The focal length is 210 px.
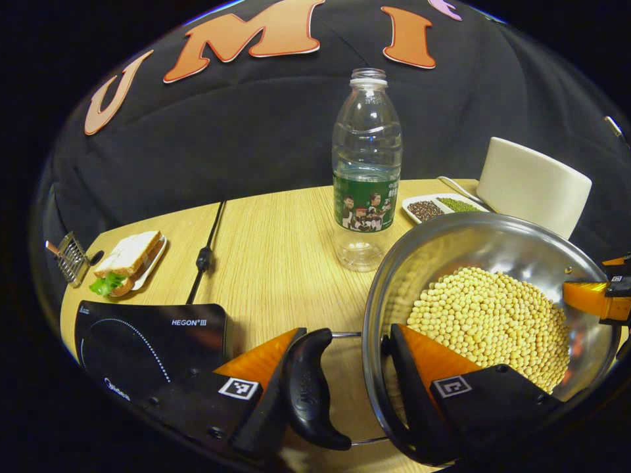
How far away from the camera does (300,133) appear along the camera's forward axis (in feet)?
1.195

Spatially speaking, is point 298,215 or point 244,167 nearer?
point 298,215

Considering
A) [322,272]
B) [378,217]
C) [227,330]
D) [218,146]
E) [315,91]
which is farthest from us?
[218,146]

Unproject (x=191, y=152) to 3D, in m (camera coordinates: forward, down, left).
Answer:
(0.352, -0.201, 0.272)

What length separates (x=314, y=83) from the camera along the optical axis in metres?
0.294

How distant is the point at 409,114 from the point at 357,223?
369 mm

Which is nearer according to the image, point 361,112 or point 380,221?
point 361,112

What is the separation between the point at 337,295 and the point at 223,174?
0.368m

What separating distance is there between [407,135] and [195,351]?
0.536 meters

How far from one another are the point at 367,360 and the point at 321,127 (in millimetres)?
419

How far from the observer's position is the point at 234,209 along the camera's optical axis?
1.263ft

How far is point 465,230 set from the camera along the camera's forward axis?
6.43 inches

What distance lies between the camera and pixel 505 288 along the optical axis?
0.152m

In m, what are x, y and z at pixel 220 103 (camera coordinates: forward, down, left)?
(0.297, -0.294, 0.200)

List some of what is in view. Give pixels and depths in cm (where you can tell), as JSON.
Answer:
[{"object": "wooden table", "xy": [277, 243], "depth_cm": 28.8}, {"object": "black cable", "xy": [207, 251]}, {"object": "clear plastic bottle", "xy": [366, 171]}, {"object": "sandwich", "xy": [129, 259]}, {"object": "induction cooktop", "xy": [146, 339]}, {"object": "black side handle", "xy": [310, 387], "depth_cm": 7.3}]

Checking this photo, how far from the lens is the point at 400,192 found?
0.389 metres

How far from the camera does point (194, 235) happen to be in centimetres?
31.8

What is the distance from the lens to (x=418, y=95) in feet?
1.022
